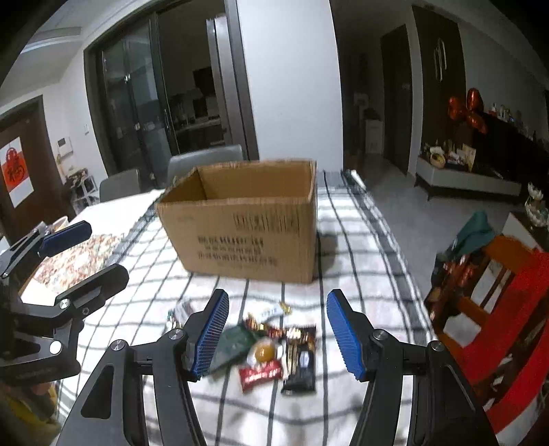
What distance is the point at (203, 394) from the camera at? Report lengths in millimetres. About 195 mm from the camera.
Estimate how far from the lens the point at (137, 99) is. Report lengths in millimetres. Its depth is about 1206 mm.
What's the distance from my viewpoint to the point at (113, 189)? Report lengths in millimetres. 826 mm or so.
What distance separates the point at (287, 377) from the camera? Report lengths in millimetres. I'd estimate 199 mm.
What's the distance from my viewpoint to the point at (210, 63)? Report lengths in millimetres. 2460 mm or so.
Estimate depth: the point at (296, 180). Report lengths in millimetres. It's about 362 mm away.
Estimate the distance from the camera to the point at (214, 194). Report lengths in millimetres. 414 mm or so.
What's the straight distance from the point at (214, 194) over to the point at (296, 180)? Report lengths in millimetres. Straight line: 170 mm.
